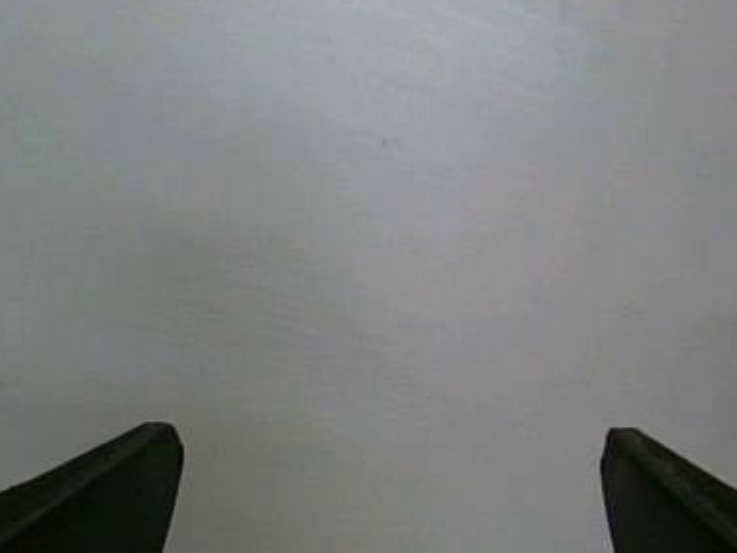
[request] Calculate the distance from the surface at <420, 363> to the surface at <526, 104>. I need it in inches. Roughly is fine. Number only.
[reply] 6
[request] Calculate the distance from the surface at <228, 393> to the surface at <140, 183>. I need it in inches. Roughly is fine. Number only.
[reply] 4
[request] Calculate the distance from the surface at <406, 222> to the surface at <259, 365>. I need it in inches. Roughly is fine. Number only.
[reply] 4
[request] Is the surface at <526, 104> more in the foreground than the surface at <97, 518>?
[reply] No.
